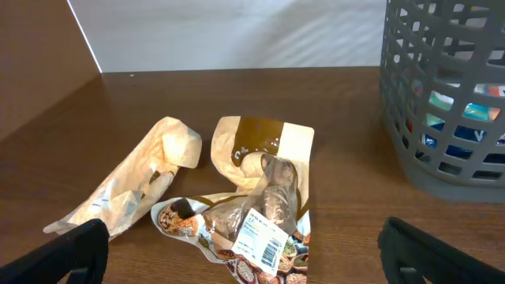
Question: Would the hand remain short of the foil packet at pixel (x=153, y=154) following a 21 inches forward move along its axis? Write 1 for yes and 0 for no.
Answer: 0

